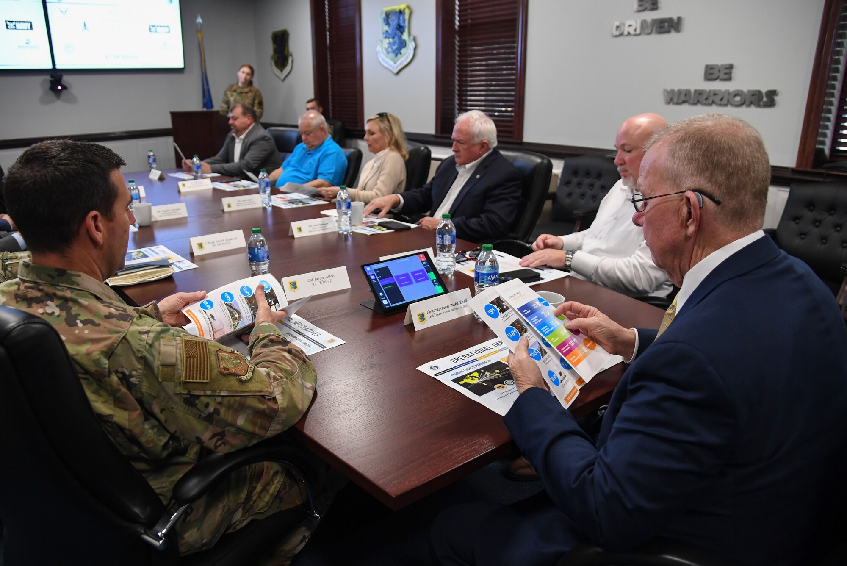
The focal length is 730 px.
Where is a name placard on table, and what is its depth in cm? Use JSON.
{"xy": [438, 309], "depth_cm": 158.0}
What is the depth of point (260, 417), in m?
1.14
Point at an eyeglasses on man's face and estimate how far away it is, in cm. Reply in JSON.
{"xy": [643, 199], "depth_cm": 113.8}
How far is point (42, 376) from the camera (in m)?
0.94
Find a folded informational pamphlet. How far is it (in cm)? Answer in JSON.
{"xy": [541, 336], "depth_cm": 129.7}
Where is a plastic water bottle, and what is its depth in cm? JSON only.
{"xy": [485, 271], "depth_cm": 175.9}
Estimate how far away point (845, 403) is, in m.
0.99
